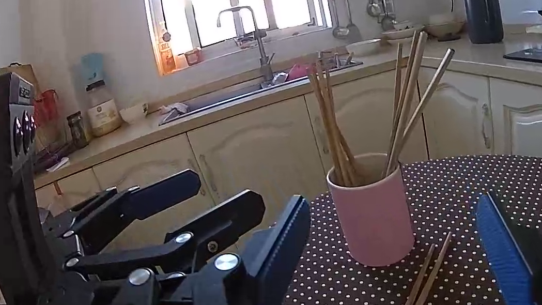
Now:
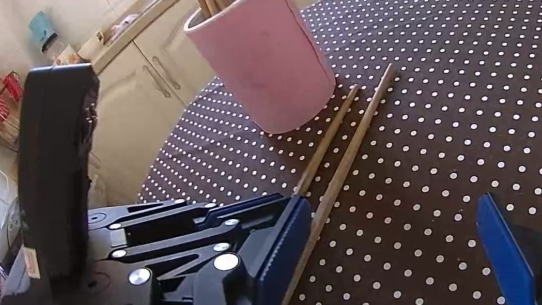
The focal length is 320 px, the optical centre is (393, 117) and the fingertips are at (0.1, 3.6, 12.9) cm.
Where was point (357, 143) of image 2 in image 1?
[428, 287]
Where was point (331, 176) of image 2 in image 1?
out of view
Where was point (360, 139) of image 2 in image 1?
[431, 285]
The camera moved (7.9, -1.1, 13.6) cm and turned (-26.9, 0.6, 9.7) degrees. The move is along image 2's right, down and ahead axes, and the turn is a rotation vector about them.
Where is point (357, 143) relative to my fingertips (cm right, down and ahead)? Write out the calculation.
In image 1: (428, 287)
Lens distortion: too large to triangulate
Estimated depth ≈ 21.1 cm
Right of the camera = (x − centre x) × depth / focal length = (357 − 393) × 21.1 / 320 = -2.4 cm
Down from the camera = (y − centre y) × depth / focal length = (143 − 117) × 21.1 / 320 = 1.7 cm
From the fingertips = (right, down, depth) − fingertips = (-2.4, 1.7, 21.1) − (0.1, 3.6, 12.9) = (-2.5, -1.9, 8.2) cm
Between the fingers? no
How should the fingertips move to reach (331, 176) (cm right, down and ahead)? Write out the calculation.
In image 1: out of view, so can't triangulate
Estimated depth ≈ 20.1 cm
Right of the camera = (x − centre x) × depth / focal length = (331 − 393) × 20.1 / 320 = -3.9 cm
Down from the camera = (y − centre y) × depth / focal length = (176 − 117) × 20.1 / 320 = 3.7 cm
From the fingertips = (right, down, depth) − fingertips = (-3.9, 3.7, 20.1) − (0.1, 3.6, 12.9) = (-4.0, 0.1, 7.2) cm
Between the fingers? no
